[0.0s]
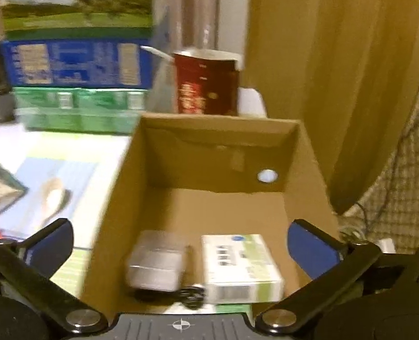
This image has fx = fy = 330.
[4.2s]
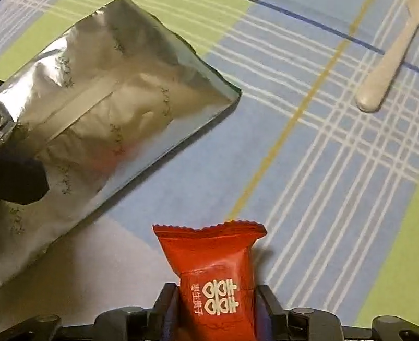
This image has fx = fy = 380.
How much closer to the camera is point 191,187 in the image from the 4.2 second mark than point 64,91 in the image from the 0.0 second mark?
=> 33.2cm
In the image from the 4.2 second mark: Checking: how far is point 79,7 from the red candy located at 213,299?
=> 24.1cm
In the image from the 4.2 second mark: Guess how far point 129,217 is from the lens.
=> 19.1cm
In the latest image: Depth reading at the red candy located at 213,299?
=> 12.9cm
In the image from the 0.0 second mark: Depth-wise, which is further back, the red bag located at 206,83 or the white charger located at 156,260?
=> the red bag
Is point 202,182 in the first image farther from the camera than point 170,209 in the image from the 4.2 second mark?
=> yep
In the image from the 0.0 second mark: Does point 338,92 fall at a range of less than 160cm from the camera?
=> yep
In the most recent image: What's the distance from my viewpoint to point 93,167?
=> 17.4cm
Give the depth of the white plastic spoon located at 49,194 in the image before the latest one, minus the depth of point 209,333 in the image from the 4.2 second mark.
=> 32.8cm
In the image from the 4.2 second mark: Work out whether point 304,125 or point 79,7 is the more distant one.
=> point 79,7
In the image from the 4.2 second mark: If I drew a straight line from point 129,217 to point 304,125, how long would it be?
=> 10.2cm
